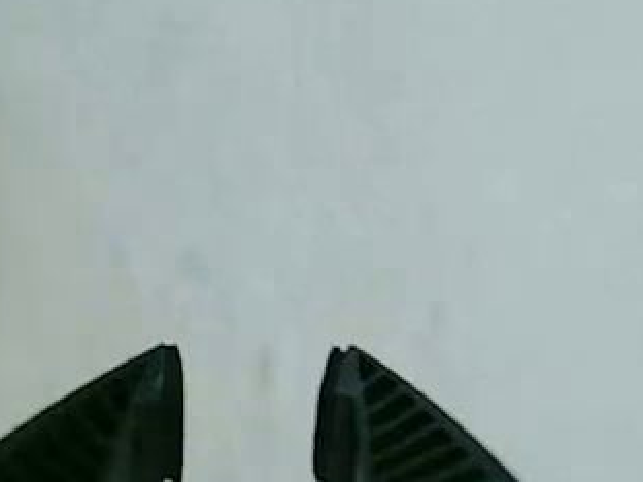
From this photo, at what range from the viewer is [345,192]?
27.5cm

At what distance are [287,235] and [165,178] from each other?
0.039m

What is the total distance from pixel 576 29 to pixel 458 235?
0.075m

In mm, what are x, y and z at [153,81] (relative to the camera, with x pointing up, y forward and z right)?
(47, 271, -49)

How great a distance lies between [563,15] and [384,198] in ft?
0.262

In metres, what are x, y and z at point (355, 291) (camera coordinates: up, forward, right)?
(-0.014, 0.271, 0.010)

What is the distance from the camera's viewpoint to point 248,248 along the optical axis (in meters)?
0.269

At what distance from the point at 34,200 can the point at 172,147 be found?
4.3 cm

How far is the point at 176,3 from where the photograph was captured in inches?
10.80

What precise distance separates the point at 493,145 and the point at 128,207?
10.9 cm

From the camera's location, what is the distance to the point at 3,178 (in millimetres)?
259

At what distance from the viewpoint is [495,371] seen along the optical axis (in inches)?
10.76

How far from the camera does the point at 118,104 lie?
26.8 cm

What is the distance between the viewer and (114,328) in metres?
0.257

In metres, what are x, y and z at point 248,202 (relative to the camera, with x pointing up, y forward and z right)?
(0.011, 0.271, -0.021)

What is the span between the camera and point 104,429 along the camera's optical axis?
110 mm

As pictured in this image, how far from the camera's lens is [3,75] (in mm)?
261

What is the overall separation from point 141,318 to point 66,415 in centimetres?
14.9
